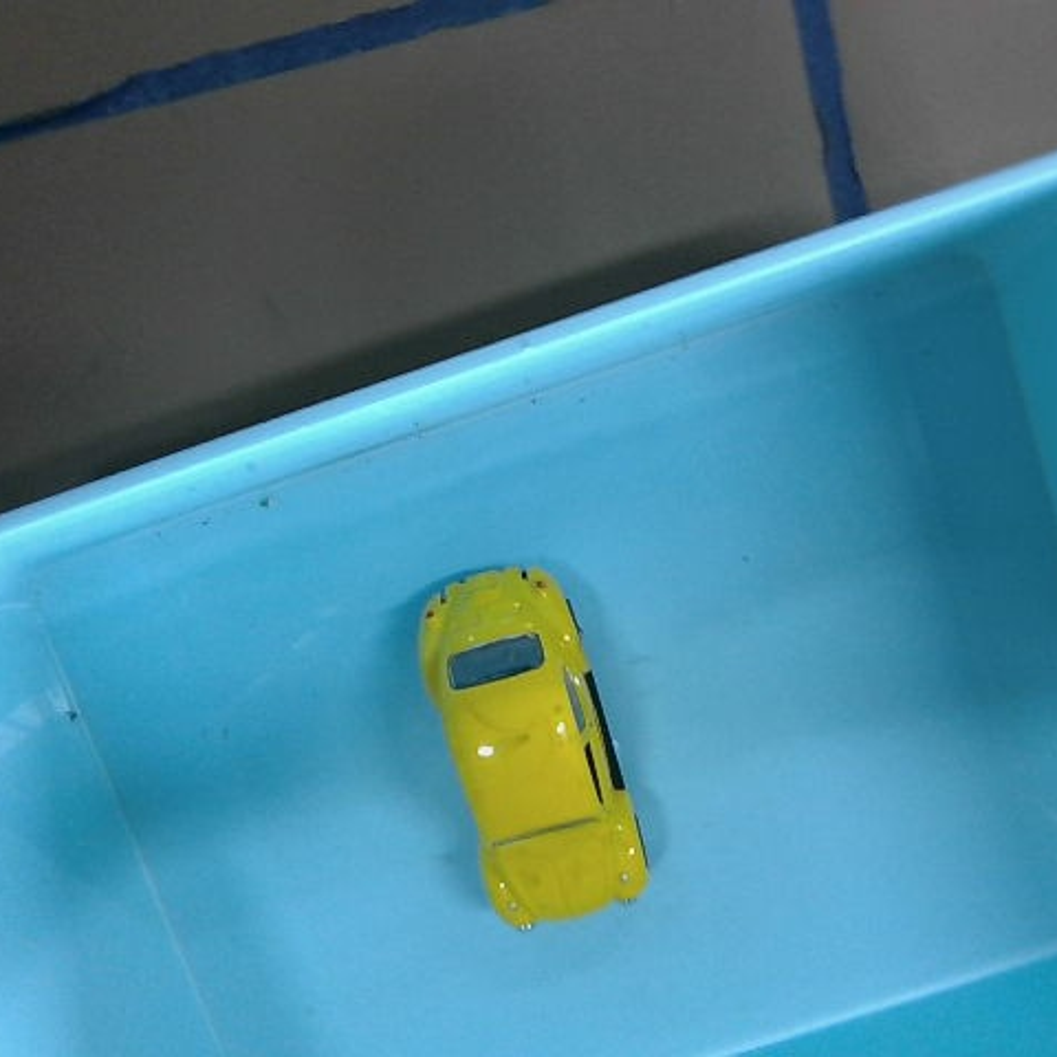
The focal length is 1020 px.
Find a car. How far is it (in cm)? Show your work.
Location: (507, 670)
Edges: (478, 573), (580, 915)
Size in pixels = sqrt((580 - 478)^2 + (915 - 573)^2) = 357 px
Real size ≈ 10.6 cm
Depth = focal length * real size / size in pixels = 1020 * 10.6 / 357 = 30.3 cm
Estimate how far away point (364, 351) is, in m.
0.311
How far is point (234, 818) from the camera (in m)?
0.331
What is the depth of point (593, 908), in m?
0.304
